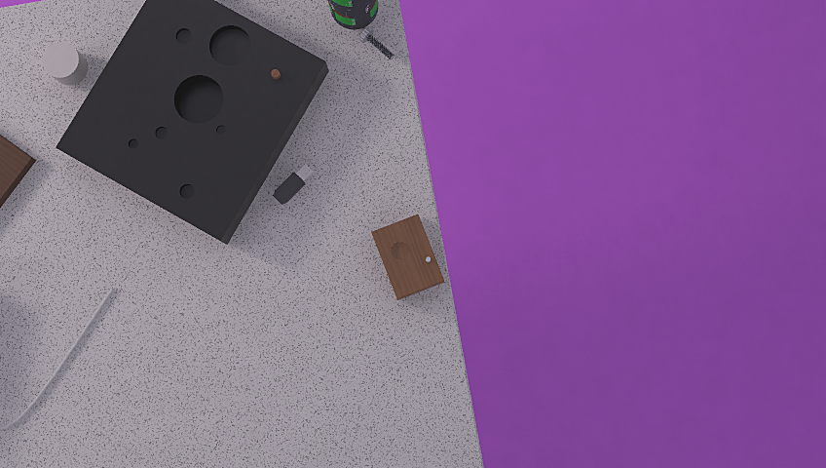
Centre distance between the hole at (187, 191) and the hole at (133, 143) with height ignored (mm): 76
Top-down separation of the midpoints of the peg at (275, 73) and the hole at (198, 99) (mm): 85
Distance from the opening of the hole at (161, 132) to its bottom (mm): 5
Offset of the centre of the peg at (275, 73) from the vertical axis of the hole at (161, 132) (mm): 134
